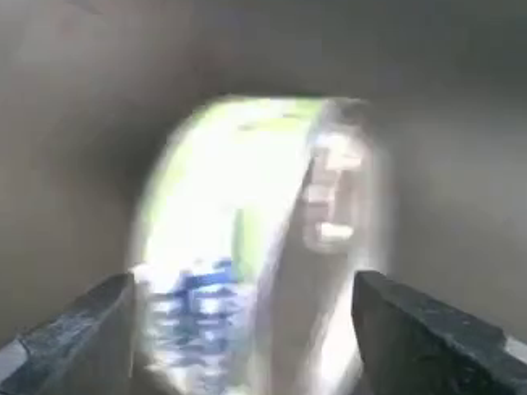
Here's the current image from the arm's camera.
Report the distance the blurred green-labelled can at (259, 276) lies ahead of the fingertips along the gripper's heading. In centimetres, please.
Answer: 0.9 cm
